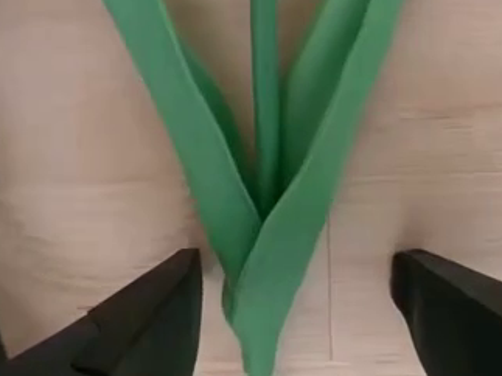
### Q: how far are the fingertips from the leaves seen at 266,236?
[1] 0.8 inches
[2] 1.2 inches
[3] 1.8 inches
[1]

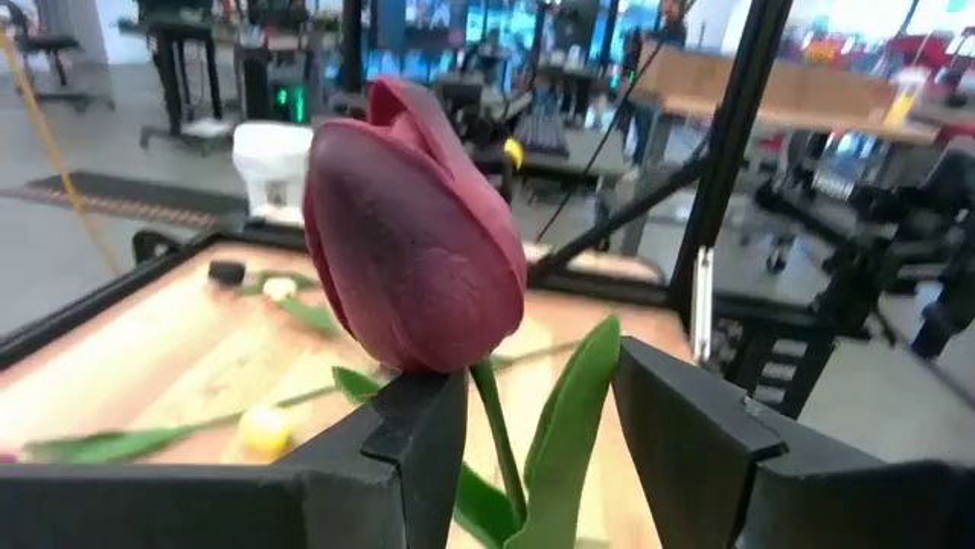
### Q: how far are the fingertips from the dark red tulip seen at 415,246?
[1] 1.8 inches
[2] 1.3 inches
[1]

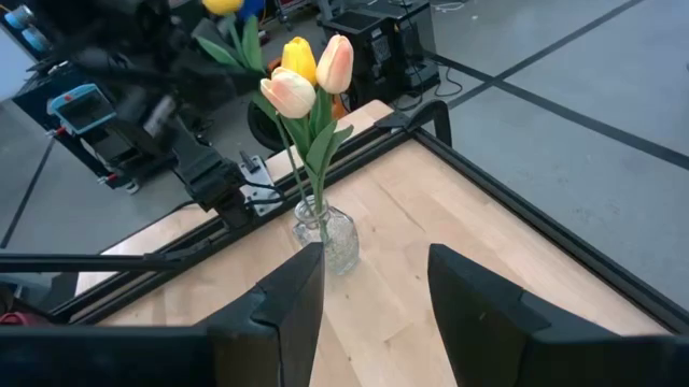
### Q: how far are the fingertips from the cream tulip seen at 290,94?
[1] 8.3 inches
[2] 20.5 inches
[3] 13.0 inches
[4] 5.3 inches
[1]

